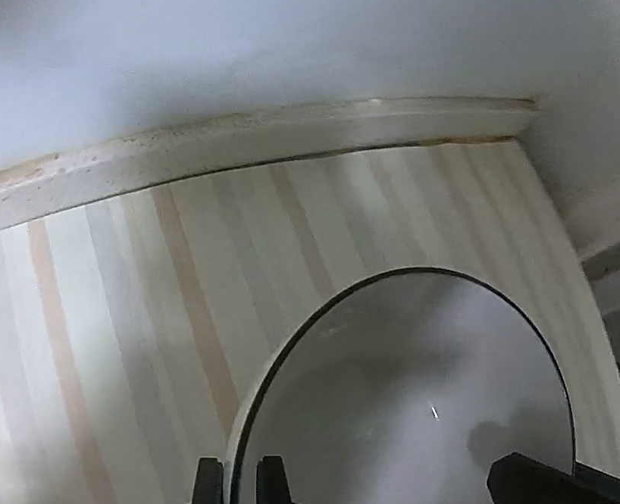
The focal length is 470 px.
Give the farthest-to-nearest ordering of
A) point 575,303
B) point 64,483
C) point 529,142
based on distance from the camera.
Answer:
point 529,142 > point 575,303 > point 64,483

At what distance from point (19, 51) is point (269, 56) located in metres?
0.14

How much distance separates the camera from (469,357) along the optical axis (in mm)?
154

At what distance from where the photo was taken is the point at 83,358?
0.24 meters

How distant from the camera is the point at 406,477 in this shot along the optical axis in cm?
14.9

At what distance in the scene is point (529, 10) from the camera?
0.904 ft

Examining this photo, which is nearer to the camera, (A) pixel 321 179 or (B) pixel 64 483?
(B) pixel 64 483

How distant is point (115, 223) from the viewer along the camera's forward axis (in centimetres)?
27.5

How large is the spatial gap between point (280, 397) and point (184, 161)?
0.646ft

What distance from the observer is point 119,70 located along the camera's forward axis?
222mm

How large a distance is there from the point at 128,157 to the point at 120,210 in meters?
0.04

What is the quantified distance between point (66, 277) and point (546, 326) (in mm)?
359

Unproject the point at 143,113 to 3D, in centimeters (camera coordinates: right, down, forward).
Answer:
(-9.5, -8.7, 26.1)

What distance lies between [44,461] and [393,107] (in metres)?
0.33

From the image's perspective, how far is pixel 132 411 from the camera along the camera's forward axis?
0.23 meters

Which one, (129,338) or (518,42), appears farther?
(518,42)

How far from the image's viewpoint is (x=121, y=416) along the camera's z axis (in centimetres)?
23.1

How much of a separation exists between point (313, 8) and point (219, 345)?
201 millimetres

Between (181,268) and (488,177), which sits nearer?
(181,268)

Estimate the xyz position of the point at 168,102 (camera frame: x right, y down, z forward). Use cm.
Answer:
(-8.0, -9.3, 26.3)

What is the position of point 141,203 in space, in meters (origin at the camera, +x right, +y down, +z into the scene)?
(-0.106, -0.034, 0.285)

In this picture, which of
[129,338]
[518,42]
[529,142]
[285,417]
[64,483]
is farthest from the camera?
[529,142]

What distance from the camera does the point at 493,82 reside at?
0.36m
